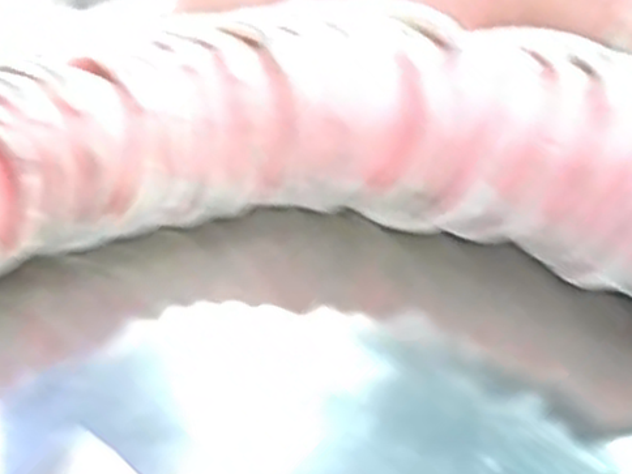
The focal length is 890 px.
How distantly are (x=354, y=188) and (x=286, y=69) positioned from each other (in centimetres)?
10.1

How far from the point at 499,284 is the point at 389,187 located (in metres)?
0.106

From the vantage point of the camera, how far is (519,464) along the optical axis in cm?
53.9

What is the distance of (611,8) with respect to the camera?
811 mm

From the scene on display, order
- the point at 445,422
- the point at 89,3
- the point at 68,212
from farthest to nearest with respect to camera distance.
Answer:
1. the point at 89,3
2. the point at 68,212
3. the point at 445,422

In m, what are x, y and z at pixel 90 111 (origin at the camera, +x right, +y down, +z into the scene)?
(-0.157, -0.087, 0.616)

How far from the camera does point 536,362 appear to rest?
0.659m

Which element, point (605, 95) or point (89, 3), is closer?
point (605, 95)

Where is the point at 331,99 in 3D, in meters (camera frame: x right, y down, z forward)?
(0.009, -0.096, 0.645)

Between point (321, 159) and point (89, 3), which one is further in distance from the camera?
point (89, 3)

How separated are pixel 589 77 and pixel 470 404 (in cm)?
22.9

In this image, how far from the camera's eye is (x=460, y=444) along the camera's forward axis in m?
0.549

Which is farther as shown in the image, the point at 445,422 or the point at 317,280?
the point at 317,280

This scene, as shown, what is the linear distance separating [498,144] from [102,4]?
0.484 meters

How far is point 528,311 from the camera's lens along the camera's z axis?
0.659m

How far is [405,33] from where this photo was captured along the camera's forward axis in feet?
2.152

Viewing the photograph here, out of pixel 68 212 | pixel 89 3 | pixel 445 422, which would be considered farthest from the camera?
pixel 89 3

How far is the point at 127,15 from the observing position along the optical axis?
3.023 ft

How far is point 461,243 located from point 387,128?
0.341 ft

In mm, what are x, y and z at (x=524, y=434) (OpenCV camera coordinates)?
(126, 122, 557)

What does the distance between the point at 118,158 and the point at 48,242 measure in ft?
0.269

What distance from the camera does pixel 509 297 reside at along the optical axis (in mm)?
663

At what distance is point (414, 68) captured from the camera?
2.107 feet
